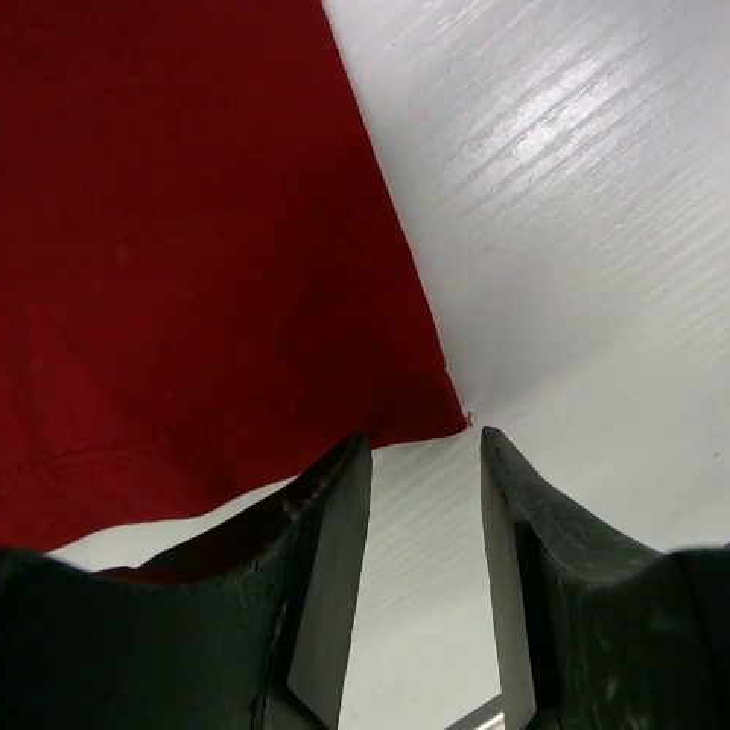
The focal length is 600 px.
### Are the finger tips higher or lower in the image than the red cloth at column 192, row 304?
lower

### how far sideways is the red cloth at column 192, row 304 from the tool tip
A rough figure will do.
left 0.05 m

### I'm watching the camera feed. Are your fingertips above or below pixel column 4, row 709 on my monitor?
above

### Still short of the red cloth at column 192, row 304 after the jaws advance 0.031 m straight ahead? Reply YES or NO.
NO

